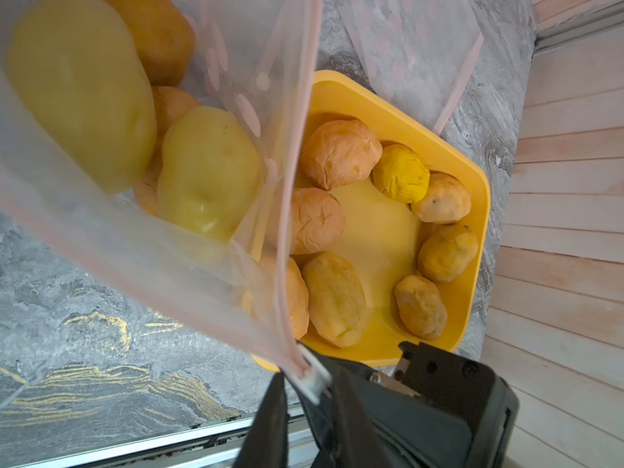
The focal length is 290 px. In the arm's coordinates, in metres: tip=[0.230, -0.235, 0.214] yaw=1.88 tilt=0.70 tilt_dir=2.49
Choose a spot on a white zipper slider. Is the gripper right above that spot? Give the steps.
White zipper slider: at (313, 373)
Going straight down, the gripper lands at: (304, 374)
Offset right in the picture ≈ 0.004 m
Offset up in the picture ≈ -0.001 m
Picture right, in the arm's axes = (cos(yaw), sin(yaw)) = (cos(1.88), sin(1.88)) = (-0.304, 0.953)
Picture up, in the arm's axes = (-sin(yaw), cos(yaw)) = (-0.953, -0.304)
Move = offset right × picture right + offset up × picture up = 0.004 × (-0.304, 0.953) + (-0.001) × (-0.953, -0.304) = (0.000, 0.004) m
Target = tip + move = (0.230, -0.235) + (0.000, 0.004) = (0.230, -0.231) m
Distance to move = √(0.000² + 0.004²) = 0.004 m
Lined up (within 0.02 m)? 0.004 < 0.02, so yes
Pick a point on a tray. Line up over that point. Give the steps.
Tray: at (479, 231)
Going straight down, the gripper lands at: (304, 374)
Offset right in the picture ≈ 0.375 m
Offset up in the picture ≈ 0.004 m
Picture right, in the arm's axes = (cos(yaw), sin(yaw)) = (cos(1.88), sin(1.88)) = (-0.304, 0.953)
Picture up, in the arm's axes = (-sin(yaw), cos(yaw)) = (-0.953, -0.304)
Move = offset right × picture right + offset up × picture up = 0.375 × (-0.304, 0.953) + 0.004 × (-0.953, -0.304) = (-0.118, 0.356) m
Target = tip + move = (0.230, -0.235) + (-0.118, 0.356) = (0.112, 0.121) m
Distance to move = √((-0.118)² + 0.356²) = 0.375 m
Lined up before moving (within 0.02 m)? 0.375 ≥ 0.02, so no
